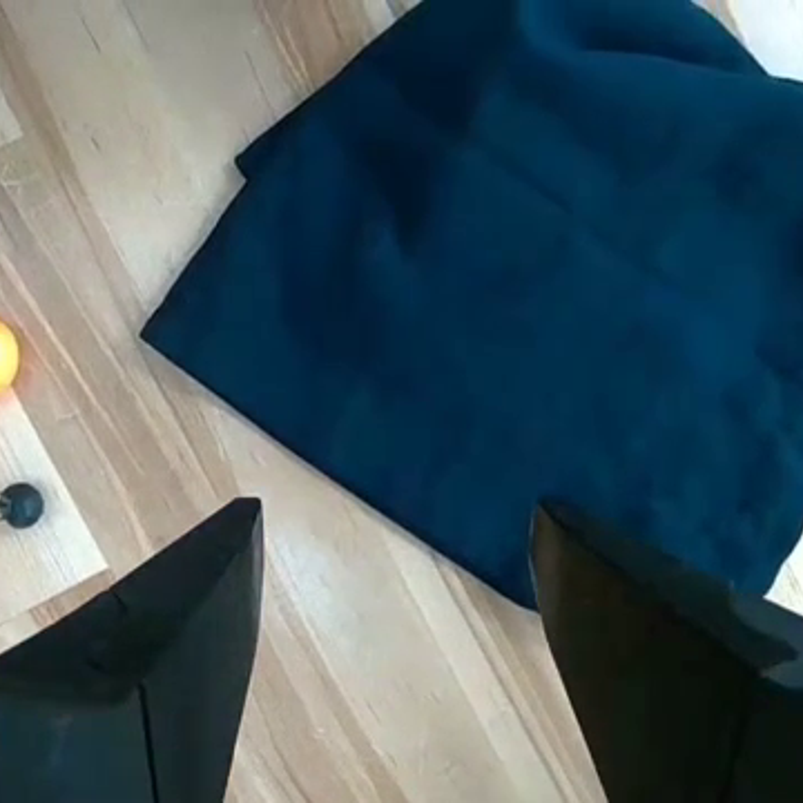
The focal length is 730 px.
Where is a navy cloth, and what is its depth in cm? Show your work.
Location: (589, 291)
Opposite edges: (400, 520), (738, 43)
Apparent span = sqrt((738 - 400)^2 + (520 - 43)^2) = 585 px
True span: about 19.2 cm
Distance from the camera = focal length * true span / apparent span = 730 * 19.2 / 585 = 24.0 cm
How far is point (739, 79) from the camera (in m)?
0.223
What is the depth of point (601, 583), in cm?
8.1
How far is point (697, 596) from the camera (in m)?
0.072
